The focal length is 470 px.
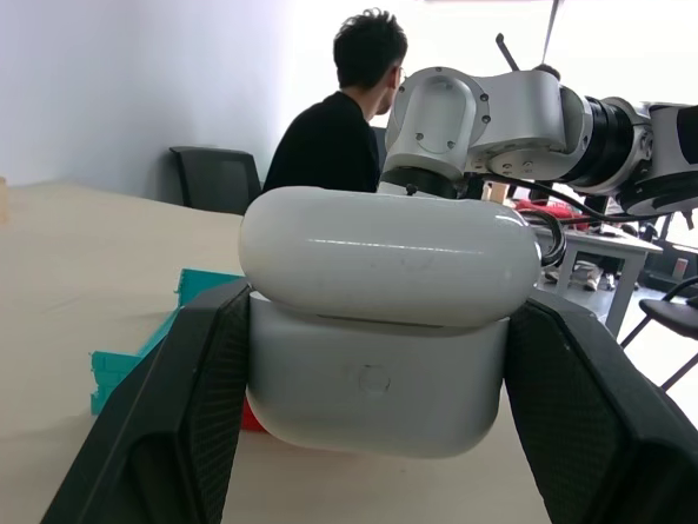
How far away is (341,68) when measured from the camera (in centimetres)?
100.1

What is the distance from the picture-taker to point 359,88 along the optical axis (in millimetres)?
1001

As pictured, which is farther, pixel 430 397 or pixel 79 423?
pixel 79 423

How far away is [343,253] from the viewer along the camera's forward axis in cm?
7.6

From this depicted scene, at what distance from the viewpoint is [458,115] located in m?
0.30

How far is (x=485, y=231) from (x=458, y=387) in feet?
0.09

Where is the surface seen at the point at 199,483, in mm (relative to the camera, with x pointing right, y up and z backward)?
(-21, -31, -63)

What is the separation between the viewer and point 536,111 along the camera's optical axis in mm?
303

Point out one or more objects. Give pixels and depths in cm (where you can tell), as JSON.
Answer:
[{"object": "person", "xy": [343, 124]}, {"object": "case", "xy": [389, 330], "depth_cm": 8.3}]

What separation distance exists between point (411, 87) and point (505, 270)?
0.26 metres

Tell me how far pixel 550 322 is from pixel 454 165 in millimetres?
235

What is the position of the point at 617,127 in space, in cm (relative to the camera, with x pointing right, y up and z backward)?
(19.2, 9.6, -33.0)

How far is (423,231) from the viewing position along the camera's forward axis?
7.7 centimetres

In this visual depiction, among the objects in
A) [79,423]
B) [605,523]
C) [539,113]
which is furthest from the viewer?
[539,113]

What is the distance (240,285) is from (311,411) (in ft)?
0.09

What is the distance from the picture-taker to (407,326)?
83mm

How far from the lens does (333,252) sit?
0.08 m
